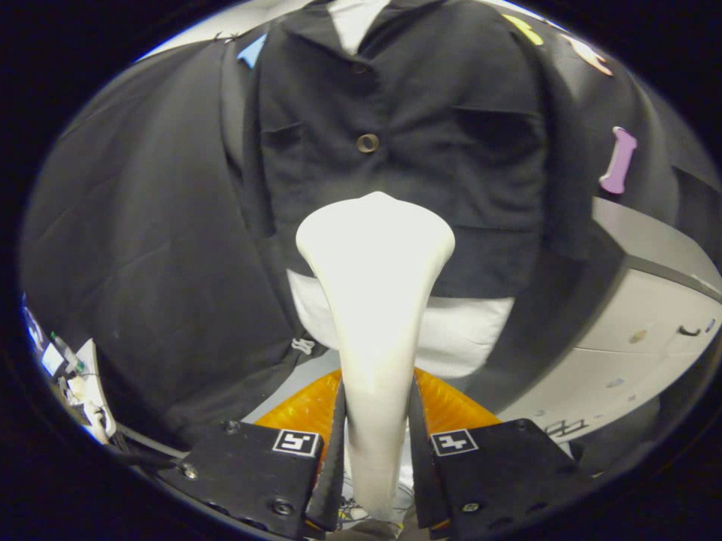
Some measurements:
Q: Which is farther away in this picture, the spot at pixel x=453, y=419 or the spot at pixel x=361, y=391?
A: spot at pixel x=361, y=391
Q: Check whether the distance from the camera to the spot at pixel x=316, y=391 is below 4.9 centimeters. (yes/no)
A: no
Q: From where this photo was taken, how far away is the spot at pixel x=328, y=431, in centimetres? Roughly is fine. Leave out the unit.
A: 7
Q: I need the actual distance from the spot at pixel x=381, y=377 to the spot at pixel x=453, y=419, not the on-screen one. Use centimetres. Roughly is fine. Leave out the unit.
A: 4
